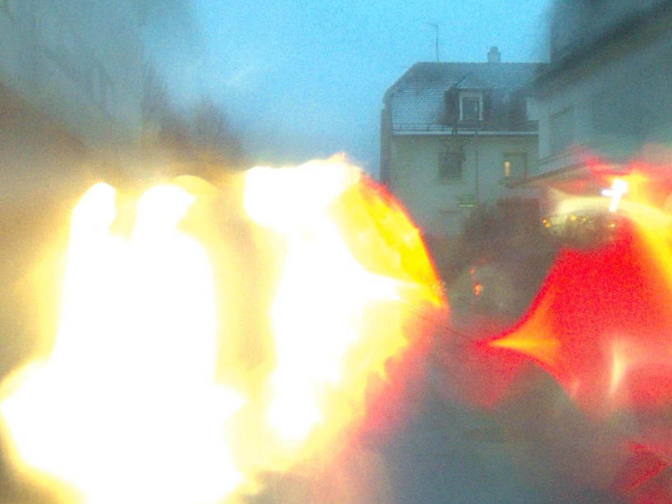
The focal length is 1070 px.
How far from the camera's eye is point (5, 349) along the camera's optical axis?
16.7 m

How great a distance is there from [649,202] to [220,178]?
22043 millimetres

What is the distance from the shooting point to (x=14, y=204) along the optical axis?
2373 cm

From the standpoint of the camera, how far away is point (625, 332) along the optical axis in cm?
983

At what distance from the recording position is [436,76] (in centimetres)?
5338

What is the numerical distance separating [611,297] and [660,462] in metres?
2.89

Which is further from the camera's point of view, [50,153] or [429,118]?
[429,118]

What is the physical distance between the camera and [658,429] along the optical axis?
877cm

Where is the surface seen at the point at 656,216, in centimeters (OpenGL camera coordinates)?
(864, 92, -2834)

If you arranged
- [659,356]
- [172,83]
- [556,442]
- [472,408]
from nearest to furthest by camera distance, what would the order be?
[556,442] < [659,356] < [472,408] < [172,83]

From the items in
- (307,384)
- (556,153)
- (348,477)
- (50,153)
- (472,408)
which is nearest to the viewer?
(348,477)

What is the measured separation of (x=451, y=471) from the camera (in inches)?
287

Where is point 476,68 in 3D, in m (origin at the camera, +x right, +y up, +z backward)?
(7.07, 8.78, -53.50)

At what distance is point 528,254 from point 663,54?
11444 mm

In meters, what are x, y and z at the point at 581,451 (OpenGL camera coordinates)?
(1.85, -1.43, -7.95)

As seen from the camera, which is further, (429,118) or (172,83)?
(429,118)

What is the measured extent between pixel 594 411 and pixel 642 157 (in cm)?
2046

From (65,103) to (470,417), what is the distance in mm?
17640

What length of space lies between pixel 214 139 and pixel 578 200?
17.4 meters

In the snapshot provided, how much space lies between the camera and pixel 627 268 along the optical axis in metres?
9.77

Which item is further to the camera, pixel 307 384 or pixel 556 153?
pixel 556 153

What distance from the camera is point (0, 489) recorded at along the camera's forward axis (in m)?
21.9

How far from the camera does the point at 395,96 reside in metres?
52.2
